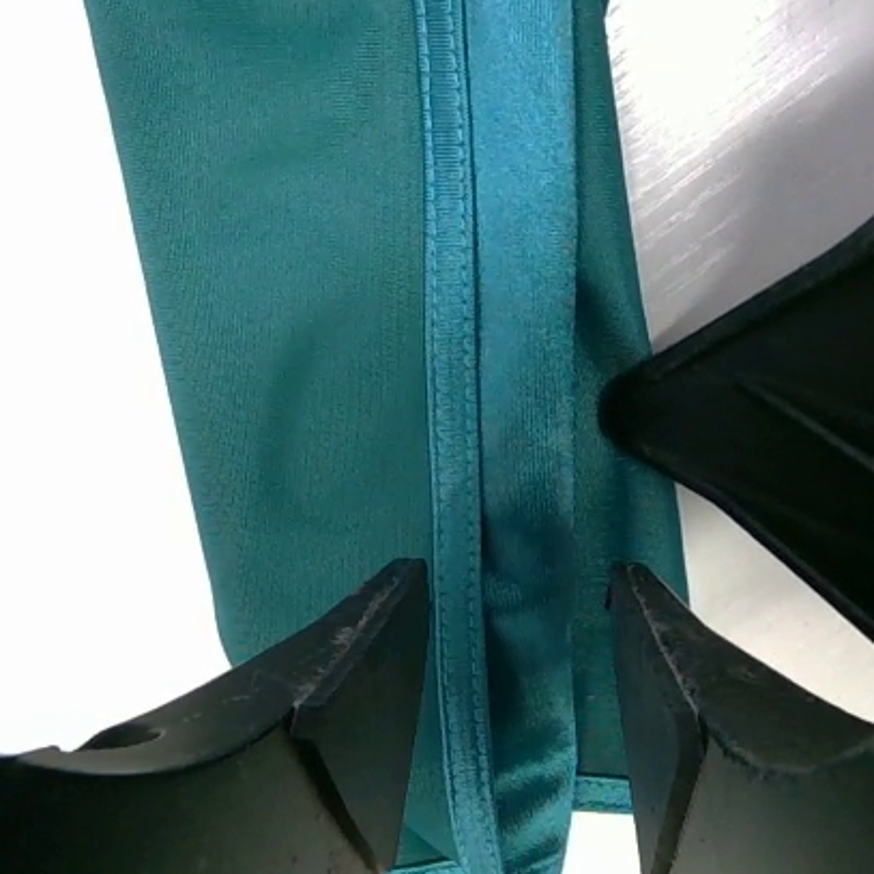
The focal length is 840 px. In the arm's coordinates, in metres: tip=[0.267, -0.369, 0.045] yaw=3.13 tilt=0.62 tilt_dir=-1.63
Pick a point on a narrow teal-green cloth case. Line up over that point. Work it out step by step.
Narrow teal-green cloth case: pixel (370, 159)
Spot straight below the gripper: (518, 550)
Offset right in the picture ≈ -0.025 m
Offset up in the picture ≈ 0.072 m
Picture right, in the arm's axes = (cos(yaw), sin(yaw)) = (cos(3.13), sin(3.13)) = (-1.000, 0.012)
Picture up, in the arm's axes = (-sin(yaw), cos(yaw)) = (-0.012, -1.000)
Move = offset right * picture right + offset up * picture up = -0.025 * (-1.000, 0.012) + 0.072 * (-0.012, -1.000) = (0.024, -0.072) m
New position = tip + move = (0.267, -0.369) + (0.024, -0.072) = (0.291, -0.441) m
Length of the move = sqrt(0.024^2 + (-0.072)^2) = 0.076 m
Lined up already (within 0.02 m)? 0.076 >= 0.02, so no
